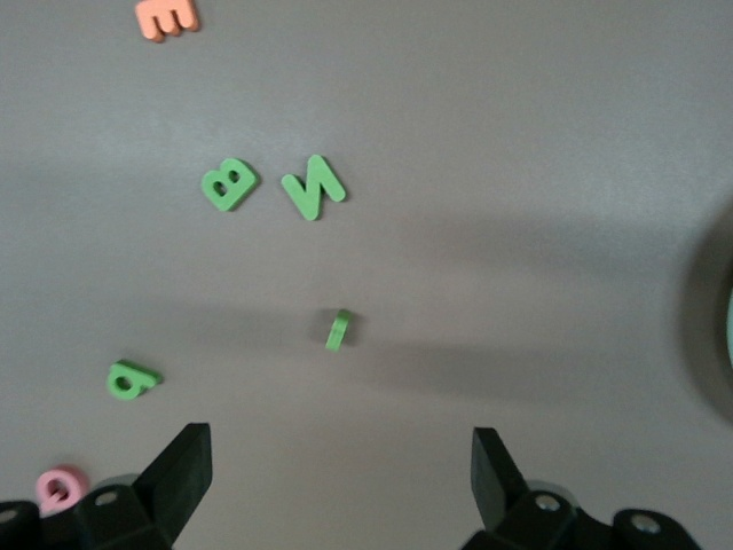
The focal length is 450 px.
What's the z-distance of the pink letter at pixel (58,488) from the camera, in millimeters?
Roughly 328 millimeters from the viewpoint.
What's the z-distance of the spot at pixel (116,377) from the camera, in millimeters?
Roughly 302 millimeters from the viewpoint.
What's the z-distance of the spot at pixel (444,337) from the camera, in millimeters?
Roughly 290 millimeters from the viewpoint.
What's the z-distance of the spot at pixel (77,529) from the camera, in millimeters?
Roughly 100 millimeters from the viewpoint.
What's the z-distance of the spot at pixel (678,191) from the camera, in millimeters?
Roughly 264 millimeters from the viewpoint.
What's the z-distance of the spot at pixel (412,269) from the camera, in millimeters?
Roughly 283 millimeters from the viewpoint.
